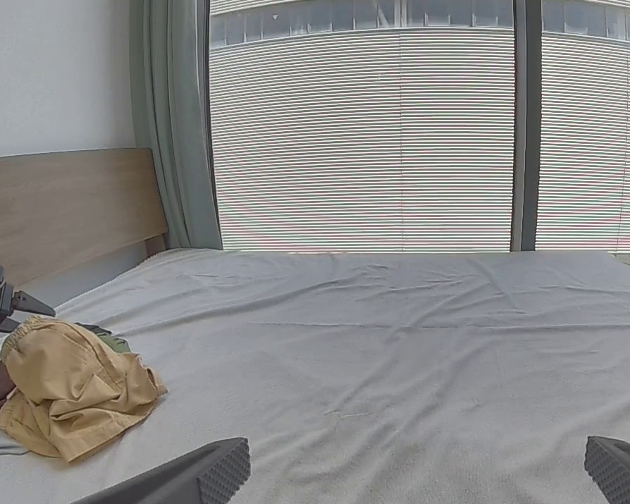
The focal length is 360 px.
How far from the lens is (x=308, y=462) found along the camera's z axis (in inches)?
18.02

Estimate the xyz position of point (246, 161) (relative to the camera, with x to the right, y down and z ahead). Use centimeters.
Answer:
(-31.8, -40.6, 166.8)

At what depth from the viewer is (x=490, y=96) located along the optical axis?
1.324m

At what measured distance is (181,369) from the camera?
0.732 meters

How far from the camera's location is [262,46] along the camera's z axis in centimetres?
154.5

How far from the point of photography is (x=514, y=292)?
90.1 cm

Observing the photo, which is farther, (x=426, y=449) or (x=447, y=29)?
(x=447, y=29)

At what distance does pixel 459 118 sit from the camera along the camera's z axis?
1379 mm

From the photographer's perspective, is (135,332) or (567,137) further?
(567,137)

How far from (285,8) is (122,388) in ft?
5.157

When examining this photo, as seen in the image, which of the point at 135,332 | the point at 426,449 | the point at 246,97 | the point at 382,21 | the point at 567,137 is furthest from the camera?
the point at 246,97

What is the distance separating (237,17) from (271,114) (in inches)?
19.92

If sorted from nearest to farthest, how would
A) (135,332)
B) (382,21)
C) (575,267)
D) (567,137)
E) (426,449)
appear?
(426,449), (135,332), (575,267), (567,137), (382,21)

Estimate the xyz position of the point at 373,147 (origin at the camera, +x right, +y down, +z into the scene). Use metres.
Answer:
(0.236, -0.440, 1.498)

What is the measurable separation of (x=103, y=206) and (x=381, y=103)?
1.185 metres

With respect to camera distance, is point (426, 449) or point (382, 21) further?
point (382, 21)

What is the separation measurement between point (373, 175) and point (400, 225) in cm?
24.3

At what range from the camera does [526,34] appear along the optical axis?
1118 millimetres

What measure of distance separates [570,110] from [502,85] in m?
0.304

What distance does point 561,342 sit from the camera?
624 millimetres

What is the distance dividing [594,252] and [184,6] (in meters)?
2.006

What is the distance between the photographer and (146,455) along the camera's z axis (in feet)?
1.647

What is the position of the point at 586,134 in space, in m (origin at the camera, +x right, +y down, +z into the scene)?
(1.051, -0.489, 1.146)
